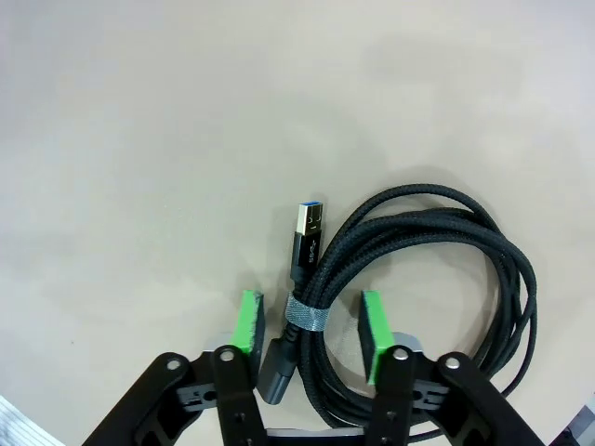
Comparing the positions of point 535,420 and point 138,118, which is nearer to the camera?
point 138,118

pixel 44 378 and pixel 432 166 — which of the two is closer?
pixel 432 166

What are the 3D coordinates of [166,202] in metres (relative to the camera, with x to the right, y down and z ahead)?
(-0.059, -0.013, 0.140)

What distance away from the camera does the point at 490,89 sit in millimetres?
131

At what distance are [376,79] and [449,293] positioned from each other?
0.108 m

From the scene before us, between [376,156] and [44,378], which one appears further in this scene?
[44,378]

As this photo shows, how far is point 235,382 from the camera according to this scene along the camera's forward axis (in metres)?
0.089

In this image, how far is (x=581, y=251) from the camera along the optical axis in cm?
15.3

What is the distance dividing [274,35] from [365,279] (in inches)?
4.55

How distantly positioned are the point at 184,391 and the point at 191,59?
12.8cm

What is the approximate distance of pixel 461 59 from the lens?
0.420ft

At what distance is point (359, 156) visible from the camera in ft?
0.454

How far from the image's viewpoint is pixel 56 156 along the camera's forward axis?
0.133 metres

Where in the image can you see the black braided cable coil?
[400, 216]

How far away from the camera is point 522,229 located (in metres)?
0.148

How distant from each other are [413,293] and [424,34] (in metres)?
0.122

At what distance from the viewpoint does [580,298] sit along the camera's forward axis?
16.2 centimetres

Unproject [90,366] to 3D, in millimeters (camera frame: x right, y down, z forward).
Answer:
(-125, 81, 161)
